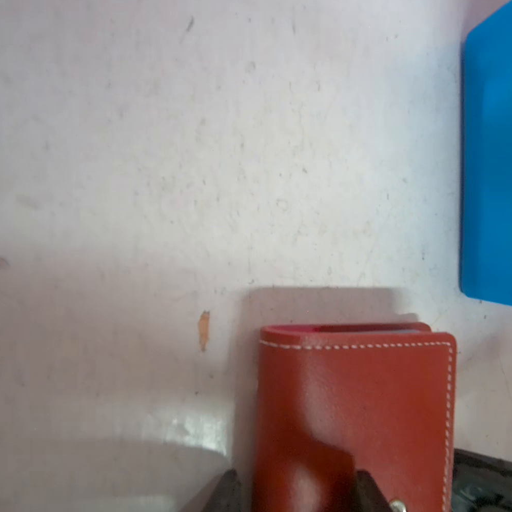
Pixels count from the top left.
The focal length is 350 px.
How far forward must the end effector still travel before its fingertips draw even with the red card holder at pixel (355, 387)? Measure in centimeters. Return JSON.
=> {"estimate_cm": 1.3}
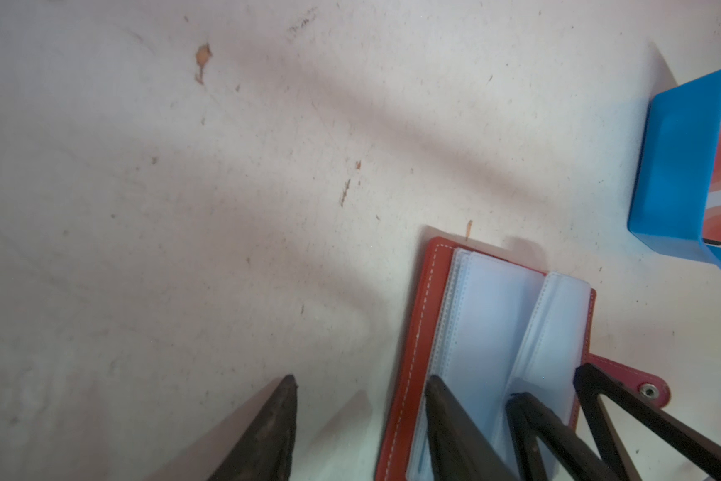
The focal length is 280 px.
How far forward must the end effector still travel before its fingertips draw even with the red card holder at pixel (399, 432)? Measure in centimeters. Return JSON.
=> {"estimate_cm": 0.7}
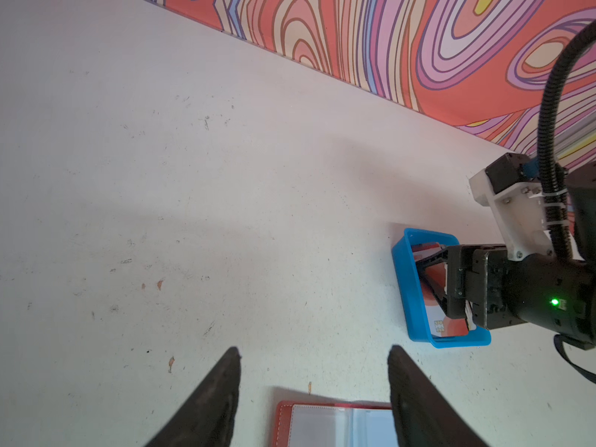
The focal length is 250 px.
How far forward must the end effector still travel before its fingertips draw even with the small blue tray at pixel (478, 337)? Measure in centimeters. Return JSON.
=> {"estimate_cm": 13.5}
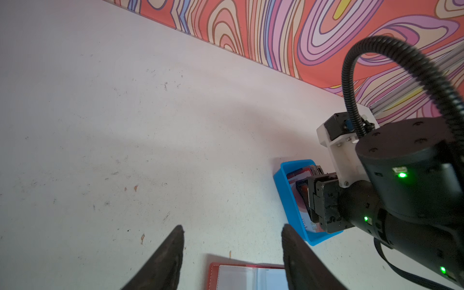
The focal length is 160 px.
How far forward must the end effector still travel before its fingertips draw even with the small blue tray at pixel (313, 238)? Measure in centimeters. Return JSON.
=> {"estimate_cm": 11.1}
